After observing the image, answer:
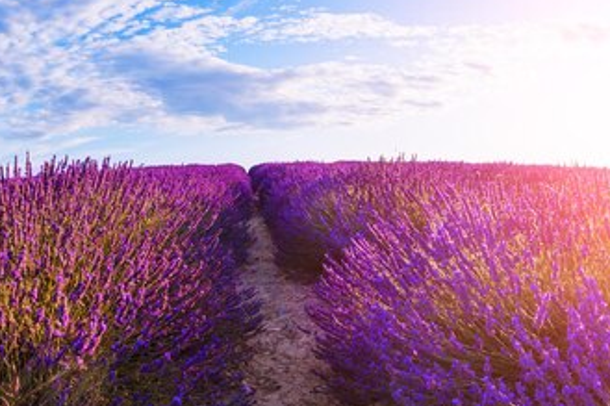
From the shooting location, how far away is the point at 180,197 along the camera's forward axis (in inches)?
301

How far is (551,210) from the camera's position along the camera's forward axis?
4.24 metres

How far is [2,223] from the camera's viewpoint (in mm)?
4431

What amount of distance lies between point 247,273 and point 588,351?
18.0 ft

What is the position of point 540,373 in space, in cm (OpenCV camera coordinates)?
(70, 51, 209)

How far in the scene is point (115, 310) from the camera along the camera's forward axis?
333 centimetres

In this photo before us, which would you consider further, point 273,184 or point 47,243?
point 273,184

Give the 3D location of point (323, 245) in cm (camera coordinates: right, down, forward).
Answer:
(18, 41, 687)

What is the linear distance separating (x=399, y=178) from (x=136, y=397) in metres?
5.45

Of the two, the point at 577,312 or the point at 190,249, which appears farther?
the point at 190,249

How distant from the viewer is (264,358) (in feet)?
15.2

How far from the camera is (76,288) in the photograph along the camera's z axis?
11.2 ft

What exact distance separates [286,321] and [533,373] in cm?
330

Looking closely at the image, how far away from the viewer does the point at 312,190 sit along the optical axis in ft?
28.8

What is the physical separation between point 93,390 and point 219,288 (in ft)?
6.57

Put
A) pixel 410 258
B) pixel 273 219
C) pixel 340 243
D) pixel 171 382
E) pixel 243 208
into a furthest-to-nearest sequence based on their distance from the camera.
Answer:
1. pixel 243 208
2. pixel 273 219
3. pixel 340 243
4. pixel 410 258
5. pixel 171 382

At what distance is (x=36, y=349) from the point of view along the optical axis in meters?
2.63

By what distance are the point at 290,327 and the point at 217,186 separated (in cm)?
668

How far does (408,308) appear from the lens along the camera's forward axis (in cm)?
309

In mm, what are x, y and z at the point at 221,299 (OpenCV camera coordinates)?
(-455, 539, 4103)

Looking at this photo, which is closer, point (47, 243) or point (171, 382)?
point (171, 382)

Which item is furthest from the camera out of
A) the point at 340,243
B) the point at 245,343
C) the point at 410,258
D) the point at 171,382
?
the point at 340,243

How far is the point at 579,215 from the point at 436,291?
1.17 m
